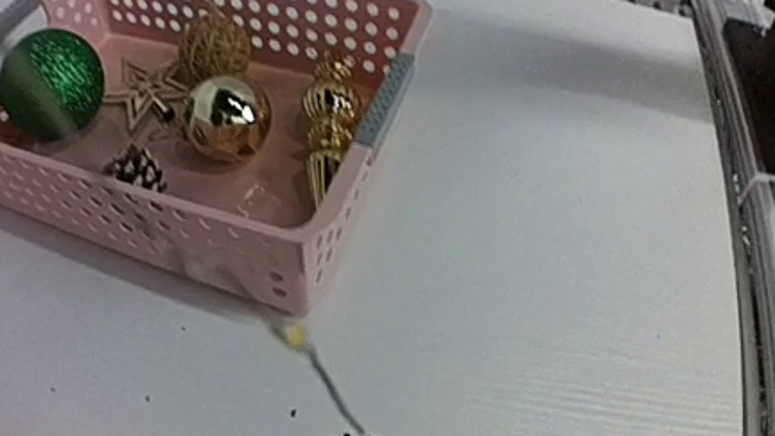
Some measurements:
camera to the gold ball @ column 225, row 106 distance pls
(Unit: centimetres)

36.8

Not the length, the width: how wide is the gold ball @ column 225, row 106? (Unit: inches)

2.2

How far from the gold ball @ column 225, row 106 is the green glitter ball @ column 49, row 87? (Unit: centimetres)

12.3

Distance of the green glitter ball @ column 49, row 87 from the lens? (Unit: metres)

0.366

